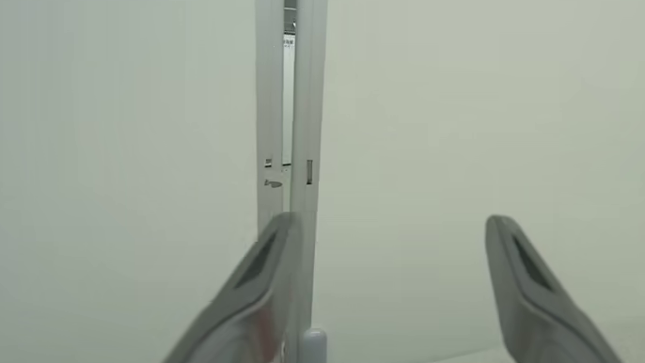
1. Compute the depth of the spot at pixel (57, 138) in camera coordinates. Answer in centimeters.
53.3 cm
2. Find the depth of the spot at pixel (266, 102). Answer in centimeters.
58.5 cm
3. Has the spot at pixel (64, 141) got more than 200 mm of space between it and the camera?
yes
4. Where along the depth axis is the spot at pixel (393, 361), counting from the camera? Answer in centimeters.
74.9 cm
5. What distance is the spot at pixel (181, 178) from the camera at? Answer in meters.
0.580 m
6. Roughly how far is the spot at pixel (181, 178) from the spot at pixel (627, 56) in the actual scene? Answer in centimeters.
72.3 cm
